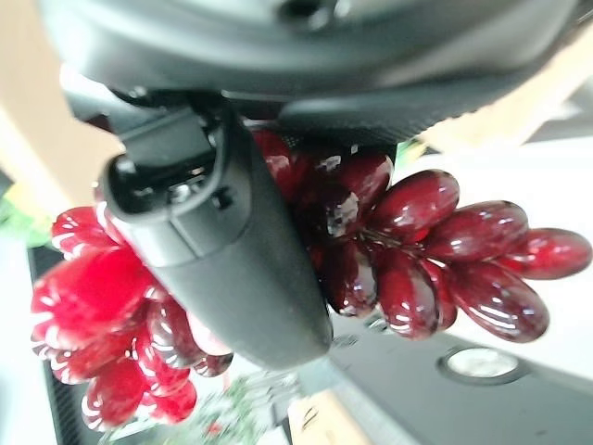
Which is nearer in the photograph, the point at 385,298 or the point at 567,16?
the point at 567,16

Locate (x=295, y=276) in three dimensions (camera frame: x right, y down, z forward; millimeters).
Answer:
(0, 12, 71)

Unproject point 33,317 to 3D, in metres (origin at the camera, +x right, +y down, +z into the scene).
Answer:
(-0.073, 0.025, 0.078)

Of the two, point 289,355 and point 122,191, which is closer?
point 122,191

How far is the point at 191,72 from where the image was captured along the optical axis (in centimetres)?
4.6

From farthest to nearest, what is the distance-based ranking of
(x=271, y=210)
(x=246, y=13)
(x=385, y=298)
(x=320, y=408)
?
(x=320, y=408) > (x=385, y=298) > (x=271, y=210) > (x=246, y=13)

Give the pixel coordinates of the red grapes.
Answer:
(435,251)

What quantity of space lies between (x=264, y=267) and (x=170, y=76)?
0.131ft

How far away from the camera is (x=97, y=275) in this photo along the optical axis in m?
0.084

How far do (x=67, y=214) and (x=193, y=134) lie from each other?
2.97 inches

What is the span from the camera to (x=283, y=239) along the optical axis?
6.7cm

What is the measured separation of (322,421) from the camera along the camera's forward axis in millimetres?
807

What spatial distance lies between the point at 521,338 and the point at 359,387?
0.760 metres

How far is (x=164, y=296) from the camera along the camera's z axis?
94 mm

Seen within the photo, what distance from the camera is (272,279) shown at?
6.4 centimetres

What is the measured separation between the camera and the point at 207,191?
0.051 meters

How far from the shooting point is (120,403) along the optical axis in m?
0.100
